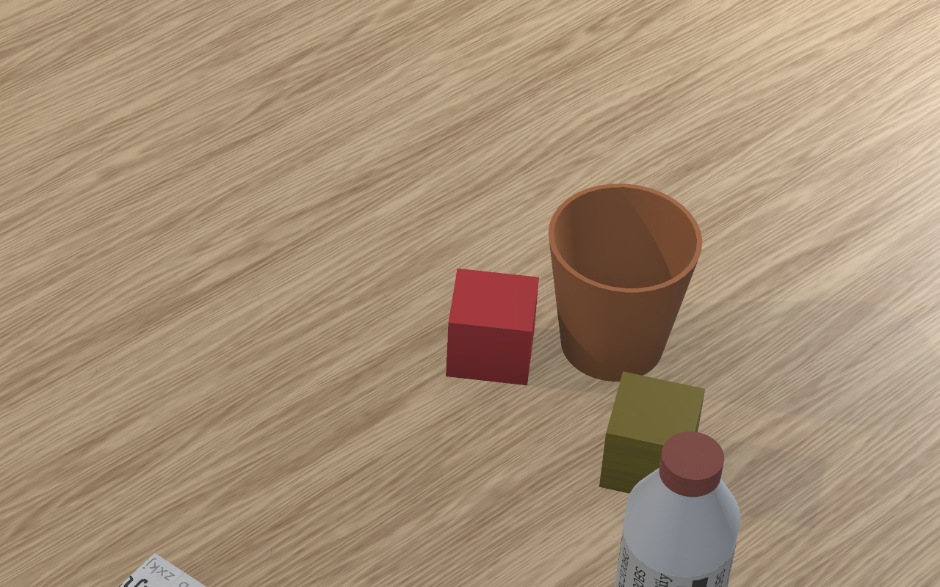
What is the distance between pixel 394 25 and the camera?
5.058ft

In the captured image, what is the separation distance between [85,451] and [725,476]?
1.163 ft

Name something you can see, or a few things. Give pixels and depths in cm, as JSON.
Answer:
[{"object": "bottle", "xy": [680, 520], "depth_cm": 111.1}, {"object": "cup", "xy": [624, 256], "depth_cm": 134.4}]

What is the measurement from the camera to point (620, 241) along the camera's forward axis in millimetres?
1338

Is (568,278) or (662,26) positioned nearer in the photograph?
(568,278)

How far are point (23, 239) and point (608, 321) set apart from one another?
36.5 centimetres

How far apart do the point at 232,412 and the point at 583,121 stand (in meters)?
0.327

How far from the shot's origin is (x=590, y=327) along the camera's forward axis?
1293 millimetres

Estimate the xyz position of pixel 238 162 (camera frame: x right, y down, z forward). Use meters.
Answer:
(-0.145, -0.082, 1.444)

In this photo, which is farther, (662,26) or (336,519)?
(662,26)

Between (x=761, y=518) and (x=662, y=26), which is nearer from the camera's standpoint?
(x=761, y=518)

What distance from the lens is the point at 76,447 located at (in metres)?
1.280

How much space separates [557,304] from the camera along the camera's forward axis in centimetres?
131.4

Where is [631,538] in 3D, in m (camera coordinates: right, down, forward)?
(0.079, 0.120, 1.131)

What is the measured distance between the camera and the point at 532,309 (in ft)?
4.278

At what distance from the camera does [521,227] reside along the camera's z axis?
55.65 inches

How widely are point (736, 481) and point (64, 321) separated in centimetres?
39.8

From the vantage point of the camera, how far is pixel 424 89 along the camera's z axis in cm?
149.8
